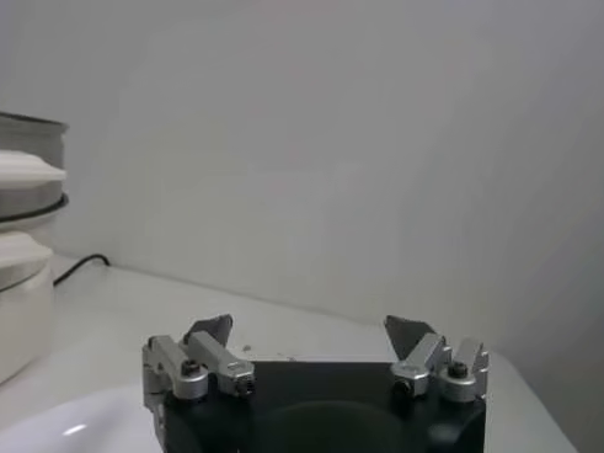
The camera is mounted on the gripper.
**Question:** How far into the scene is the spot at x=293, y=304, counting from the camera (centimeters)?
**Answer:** 61.0 centimeters.

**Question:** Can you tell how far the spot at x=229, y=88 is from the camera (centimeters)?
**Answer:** 57.7 centimeters.

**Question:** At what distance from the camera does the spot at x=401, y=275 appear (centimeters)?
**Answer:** 58.1 centimeters.

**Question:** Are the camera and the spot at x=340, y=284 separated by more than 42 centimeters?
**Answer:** Yes.

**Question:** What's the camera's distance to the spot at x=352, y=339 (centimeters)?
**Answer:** 53.4 centimeters.

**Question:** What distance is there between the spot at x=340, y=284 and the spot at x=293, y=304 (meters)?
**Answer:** 0.077 meters.

